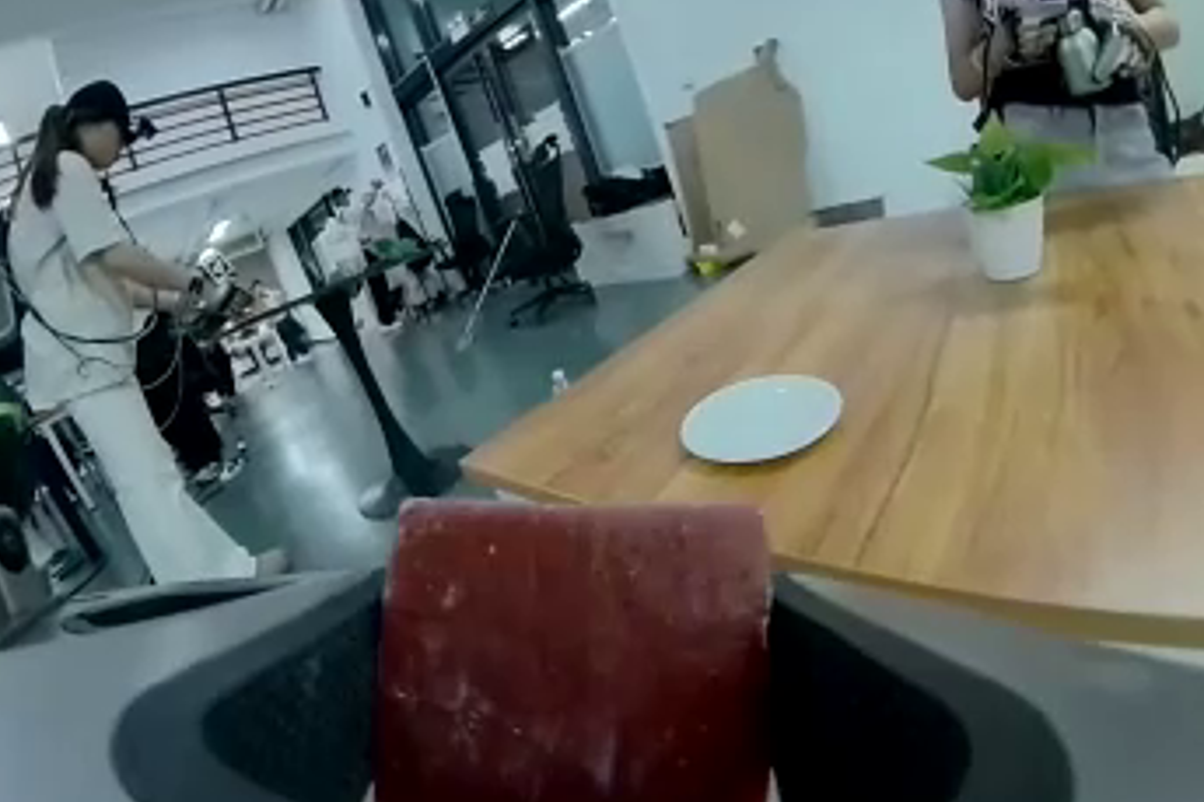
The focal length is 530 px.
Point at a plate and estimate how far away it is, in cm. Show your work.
Pixel: (761, 415)
Edges: (684, 422), (838, 422)
Apparent span = 838 − 684 = 154 px
Real span ≈ 15.1 cm
Depth = focal length × real span / apparent span = 530 × 15.1 / 154 = 52.0 cm
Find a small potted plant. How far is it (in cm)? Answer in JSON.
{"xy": [995, 201], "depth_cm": 53.9}
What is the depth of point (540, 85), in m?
4.650
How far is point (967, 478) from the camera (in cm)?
32.2
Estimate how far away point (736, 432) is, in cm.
49.4
